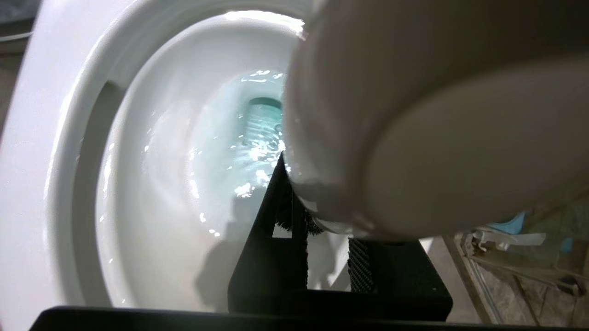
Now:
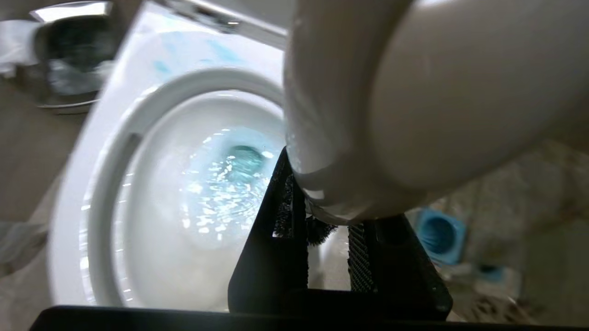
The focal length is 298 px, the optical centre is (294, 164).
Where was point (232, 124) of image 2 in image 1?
[252, 65]
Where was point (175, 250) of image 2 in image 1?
[187, 248]
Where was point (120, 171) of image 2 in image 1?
[93, 143]
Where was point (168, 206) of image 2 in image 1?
[170, 187]
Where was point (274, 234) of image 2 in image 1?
on the gripper
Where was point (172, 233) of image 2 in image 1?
[181, 224]
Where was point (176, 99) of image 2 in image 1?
[170, 23]
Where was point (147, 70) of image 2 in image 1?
out of view
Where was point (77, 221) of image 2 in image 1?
[32, 234]
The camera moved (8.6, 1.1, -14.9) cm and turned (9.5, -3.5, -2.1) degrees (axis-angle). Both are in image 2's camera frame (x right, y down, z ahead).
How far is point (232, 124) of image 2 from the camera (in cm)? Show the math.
Same point in image 1: (252, 65)
Lens distortion: small
Without the rotation = (252, 65) rotated by (-9.5, 3.5, 2.1) degrees = (274, 117)
Parallax in x = 274 - 232 = 42 px
Pixels from centre = 274 - 294 = -20 px
Depth = (focal length * move right - pixels from centre * move ahead) / parallax = (298 * 8.6 - (-20) * (-14.9)) / 42 = (2562.8 - 298) / 42 = 2264.8 / 42 = 53.9 cm
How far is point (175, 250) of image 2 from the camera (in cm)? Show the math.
Same point in image 1: (187, 248)
Lens distortion: small
Without the rotation = (187, 248) rotated by (-9.5, 3.5, 2.1) degrees = (197, 298)
Parallax in y = 298 - 250 = 48 px
Pixels from centre = 298 - 164 = 134 px
Depth = (focal length * move down - pixels from centre * move ahead) / parallax = (298 * 1.1 - 134 * (-14.9)) / 48 = (327.8 - (-1996.6)) / 48 = 2324.4 / 48 = 48.4 cm
